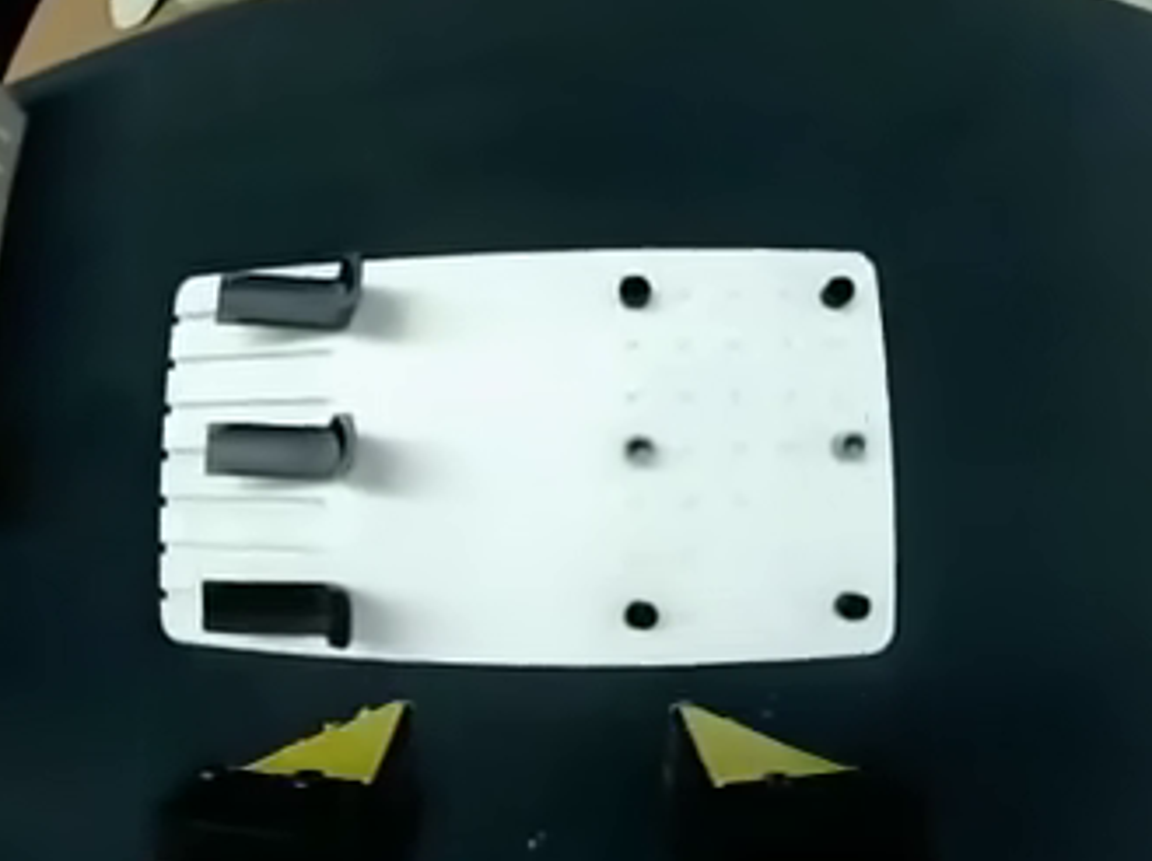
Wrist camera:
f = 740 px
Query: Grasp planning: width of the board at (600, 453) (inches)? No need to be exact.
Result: 6 inches
